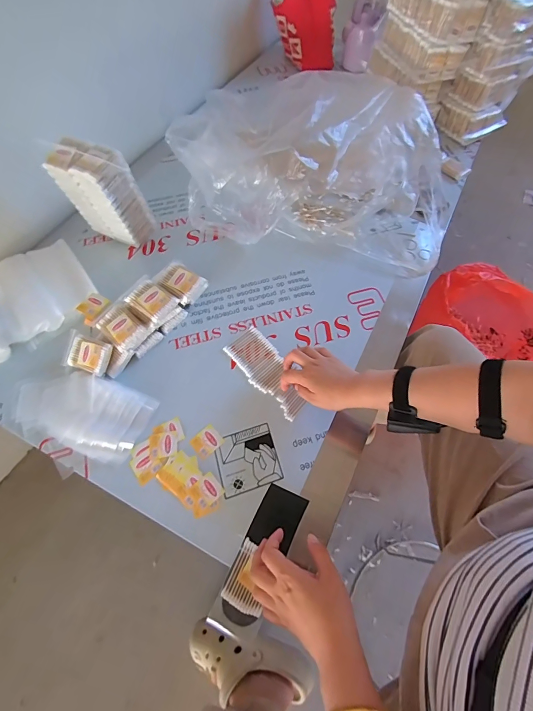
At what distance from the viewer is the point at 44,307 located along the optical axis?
2.152 feet

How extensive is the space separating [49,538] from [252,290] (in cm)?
79.6

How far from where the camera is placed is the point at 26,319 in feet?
2.09

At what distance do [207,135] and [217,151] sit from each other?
61 mm

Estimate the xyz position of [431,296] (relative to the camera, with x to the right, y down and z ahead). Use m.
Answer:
(0.427, -0.154, 0.868)

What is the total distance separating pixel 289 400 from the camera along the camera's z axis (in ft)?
1.97

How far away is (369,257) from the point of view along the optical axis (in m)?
0.72

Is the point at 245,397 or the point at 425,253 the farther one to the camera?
the point at 425,253

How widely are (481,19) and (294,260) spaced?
65.3 centimetres

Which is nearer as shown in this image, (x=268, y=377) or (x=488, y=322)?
(x=268, y=377)

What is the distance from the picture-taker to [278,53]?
1.05m

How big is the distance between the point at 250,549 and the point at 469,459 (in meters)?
0.33

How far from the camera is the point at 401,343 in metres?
0.65

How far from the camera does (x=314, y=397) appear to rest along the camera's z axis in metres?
0.53

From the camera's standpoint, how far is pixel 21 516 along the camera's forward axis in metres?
0.95

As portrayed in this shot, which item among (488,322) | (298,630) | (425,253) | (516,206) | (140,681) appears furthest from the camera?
(516,206)

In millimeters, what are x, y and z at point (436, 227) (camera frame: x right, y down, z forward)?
(376, -284, 727)

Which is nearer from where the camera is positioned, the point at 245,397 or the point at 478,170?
the point at 245,397

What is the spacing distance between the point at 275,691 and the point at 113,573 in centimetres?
45.9

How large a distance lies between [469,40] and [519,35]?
0.324 ft

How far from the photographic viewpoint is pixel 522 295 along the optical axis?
0.88 meters

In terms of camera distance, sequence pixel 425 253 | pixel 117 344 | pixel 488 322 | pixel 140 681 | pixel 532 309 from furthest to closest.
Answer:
pixel 488 322, pixel 532 309, pixel 140 681, pixel 425 253, pixel 117 344

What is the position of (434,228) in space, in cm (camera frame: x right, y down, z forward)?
(37.1, -28.1, 73.0)
